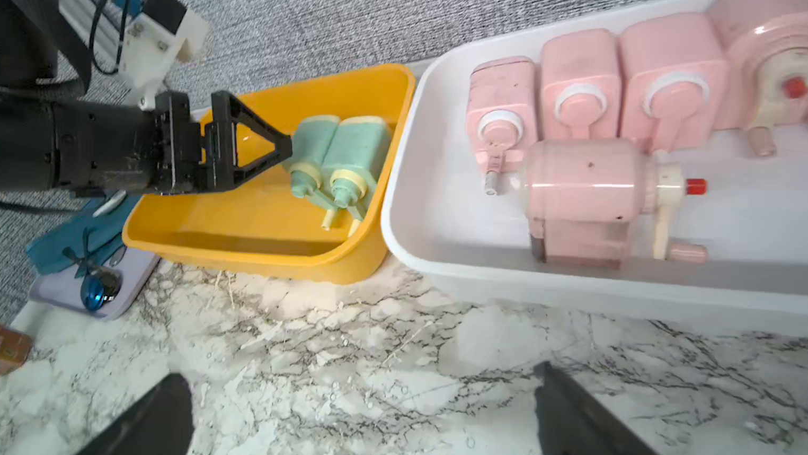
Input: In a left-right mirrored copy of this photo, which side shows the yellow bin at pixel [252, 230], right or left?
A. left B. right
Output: B.
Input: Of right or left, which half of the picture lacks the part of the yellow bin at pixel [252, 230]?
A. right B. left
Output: A.
